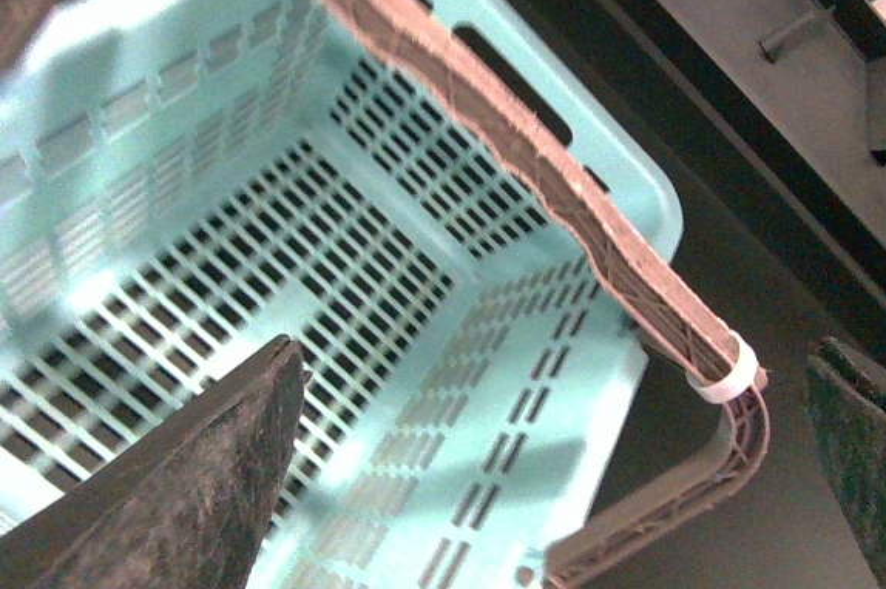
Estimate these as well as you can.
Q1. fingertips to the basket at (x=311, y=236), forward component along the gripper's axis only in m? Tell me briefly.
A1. About 0.317m along the axis.

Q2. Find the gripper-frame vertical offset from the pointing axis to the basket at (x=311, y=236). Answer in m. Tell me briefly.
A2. Move the gripper 0.167m down.

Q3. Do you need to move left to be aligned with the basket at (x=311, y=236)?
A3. Yes.

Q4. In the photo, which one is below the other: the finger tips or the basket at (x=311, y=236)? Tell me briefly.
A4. In the photo, the finger tips are below the basket at (x=311, y=236).

